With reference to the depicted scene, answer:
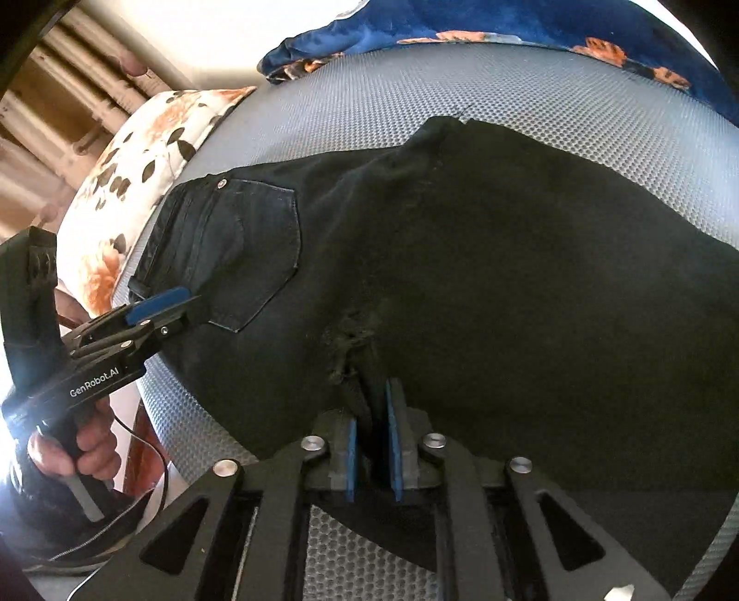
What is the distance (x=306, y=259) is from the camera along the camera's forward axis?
0.561 ft

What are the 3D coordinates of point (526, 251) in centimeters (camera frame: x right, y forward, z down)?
(7.7, 12.1, -3.0)

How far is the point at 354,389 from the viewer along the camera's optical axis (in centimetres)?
9.7

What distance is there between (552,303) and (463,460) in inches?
3.29

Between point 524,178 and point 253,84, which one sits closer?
point 524,178

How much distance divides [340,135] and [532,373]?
0.26 m

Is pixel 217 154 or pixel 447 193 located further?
pixel 217 154

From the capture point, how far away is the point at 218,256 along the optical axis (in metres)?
0.21

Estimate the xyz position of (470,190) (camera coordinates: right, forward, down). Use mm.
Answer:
(55, 137, -67)

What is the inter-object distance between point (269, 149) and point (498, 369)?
1.099ft

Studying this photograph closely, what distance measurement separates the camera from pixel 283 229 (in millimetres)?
185

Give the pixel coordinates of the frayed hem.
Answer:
[351, 347]

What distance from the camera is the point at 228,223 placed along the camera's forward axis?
20.7 centimetres

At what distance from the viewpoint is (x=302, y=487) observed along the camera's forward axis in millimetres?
62

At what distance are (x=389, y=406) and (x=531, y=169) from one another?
0.14m

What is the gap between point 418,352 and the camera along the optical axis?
12.6 cm

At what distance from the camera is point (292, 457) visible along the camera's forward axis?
0.07m

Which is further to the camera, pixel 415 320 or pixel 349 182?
pixel 349 182
